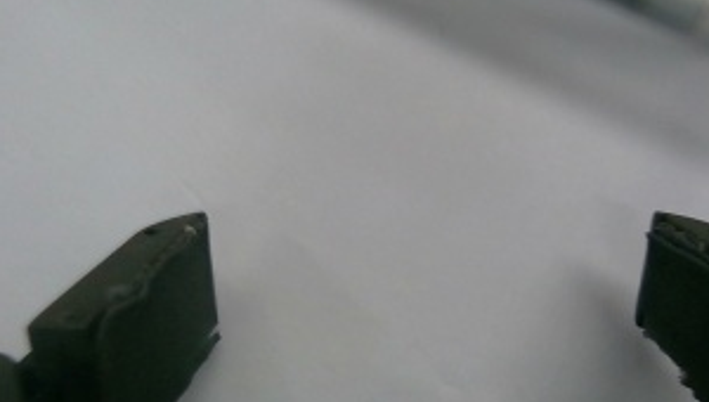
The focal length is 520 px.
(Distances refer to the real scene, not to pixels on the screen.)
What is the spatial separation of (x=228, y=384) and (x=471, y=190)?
0.067 metres

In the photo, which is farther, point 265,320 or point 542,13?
point 542,13

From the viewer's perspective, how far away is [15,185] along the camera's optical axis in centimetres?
12.2

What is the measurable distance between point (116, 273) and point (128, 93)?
77 millimetres

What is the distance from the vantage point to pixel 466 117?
0.129 m

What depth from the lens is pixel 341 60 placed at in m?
0.138

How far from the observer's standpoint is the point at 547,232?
114 millimetres

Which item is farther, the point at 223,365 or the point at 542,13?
the point at 542,13

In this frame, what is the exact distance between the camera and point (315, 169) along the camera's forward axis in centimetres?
12.3

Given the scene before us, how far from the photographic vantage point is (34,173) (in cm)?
12.3

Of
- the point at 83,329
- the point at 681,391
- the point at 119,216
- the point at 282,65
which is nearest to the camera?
the point at 83,329

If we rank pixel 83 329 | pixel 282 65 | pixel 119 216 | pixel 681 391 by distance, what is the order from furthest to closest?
pixel 282 65 > pixel 119 216 > pixel 681 391 > pixel 83 329

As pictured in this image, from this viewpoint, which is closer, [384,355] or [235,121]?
[384,355]

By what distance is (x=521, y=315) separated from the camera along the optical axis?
0.346ft

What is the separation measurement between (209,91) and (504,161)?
0.077m

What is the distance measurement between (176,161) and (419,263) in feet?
0.204

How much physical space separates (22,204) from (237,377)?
0.212 ft

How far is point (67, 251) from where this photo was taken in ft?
0.374

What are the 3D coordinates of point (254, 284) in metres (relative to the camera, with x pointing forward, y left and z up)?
(0.110, 0.021, -0.018)

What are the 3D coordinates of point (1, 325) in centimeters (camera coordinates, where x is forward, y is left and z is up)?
(10.7, 7.1, -2.5)

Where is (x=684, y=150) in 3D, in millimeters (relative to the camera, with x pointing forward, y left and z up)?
(124, -83, 13)

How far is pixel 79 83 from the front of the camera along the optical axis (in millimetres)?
136

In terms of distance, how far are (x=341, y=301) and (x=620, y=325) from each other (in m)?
0.059
